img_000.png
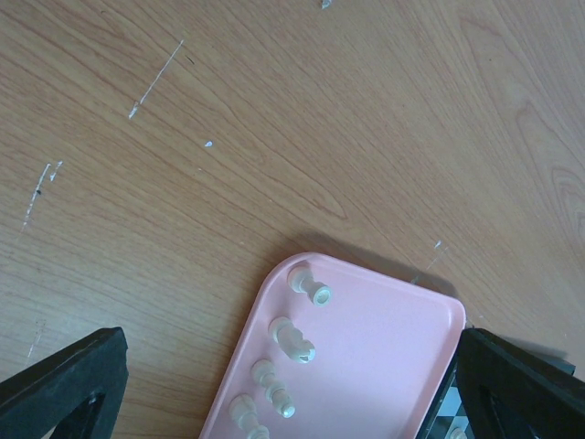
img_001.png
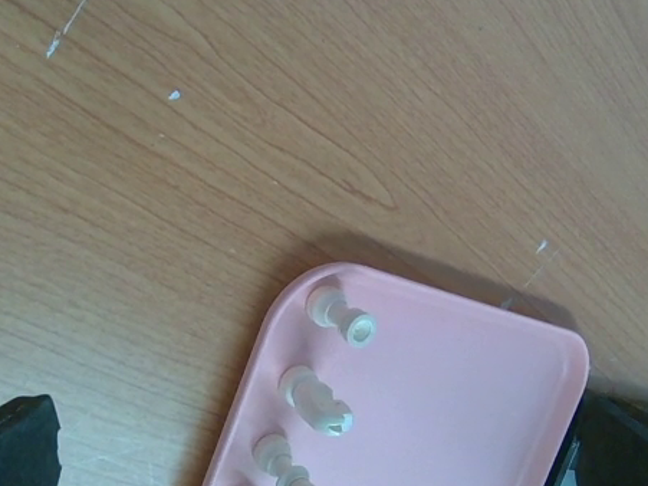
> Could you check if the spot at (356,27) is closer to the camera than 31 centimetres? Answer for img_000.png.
yes
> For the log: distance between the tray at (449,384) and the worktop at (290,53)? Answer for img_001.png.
I get 18.5 centimetres.
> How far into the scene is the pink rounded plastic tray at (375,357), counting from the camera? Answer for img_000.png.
29.9 centimetres.
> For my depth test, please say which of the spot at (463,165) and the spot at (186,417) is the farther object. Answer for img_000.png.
The farther one is the spot at (463,165).
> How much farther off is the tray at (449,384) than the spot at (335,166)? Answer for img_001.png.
Just about 6.4 centimetres.
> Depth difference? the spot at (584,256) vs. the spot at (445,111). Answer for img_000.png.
About 17.0 centimetres.
